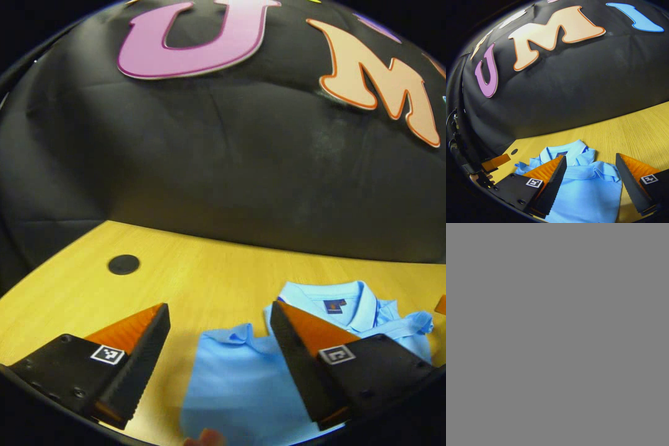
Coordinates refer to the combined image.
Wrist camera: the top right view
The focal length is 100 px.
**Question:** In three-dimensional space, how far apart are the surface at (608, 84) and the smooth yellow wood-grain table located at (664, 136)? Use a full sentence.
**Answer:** The 3D distance between the surface at (608, 84) and the smooth yellow wood-grain table located at (664, 136) comes to 24.8 cm.

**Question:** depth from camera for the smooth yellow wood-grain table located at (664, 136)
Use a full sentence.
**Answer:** Looking through the camera, the smooth yellow wood-grain table located at (664, 136) is about 12.1 cm away.

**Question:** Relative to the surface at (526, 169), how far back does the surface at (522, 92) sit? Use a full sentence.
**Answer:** Relative to the camera, the surface at (522, 92) is deeper than the surface at (526, 169) by 13.2 cm.

